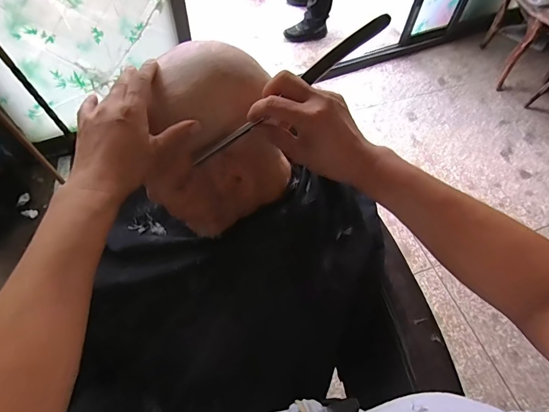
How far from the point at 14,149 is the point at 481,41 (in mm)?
2547

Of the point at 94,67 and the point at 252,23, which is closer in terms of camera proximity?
the point at 94,67

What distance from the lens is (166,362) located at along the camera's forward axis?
0.620 metres

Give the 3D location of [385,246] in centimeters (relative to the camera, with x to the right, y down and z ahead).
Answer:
(17.0, 6.2, 56.3)

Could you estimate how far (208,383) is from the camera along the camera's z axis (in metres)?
0.577

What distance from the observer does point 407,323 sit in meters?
0.502

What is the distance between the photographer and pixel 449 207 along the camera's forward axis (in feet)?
1.060

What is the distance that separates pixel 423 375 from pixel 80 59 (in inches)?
59.72

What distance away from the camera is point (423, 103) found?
1919 mm

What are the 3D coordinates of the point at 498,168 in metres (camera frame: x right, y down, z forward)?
(1.069, -0.179, 1.741)

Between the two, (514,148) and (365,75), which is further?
(365,75)

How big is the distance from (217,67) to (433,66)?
2.101m

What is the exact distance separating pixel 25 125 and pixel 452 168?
1870 millimetres

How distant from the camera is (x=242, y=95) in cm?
36.9

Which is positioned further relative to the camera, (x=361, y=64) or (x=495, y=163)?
(x=361, y=64)

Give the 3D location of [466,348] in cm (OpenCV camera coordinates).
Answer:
(67.3, 49.8, 128.9)

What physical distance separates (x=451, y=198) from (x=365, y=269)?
216 mm

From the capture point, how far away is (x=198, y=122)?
14.08 inches

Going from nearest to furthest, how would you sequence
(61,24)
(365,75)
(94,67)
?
(61,24)
(94,67)
(365,75)

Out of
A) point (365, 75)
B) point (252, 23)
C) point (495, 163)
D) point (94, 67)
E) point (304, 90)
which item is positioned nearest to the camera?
point (304, 90)

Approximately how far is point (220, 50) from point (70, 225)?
221mm

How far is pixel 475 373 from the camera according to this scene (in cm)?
126.1

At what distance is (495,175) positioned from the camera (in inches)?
67.79
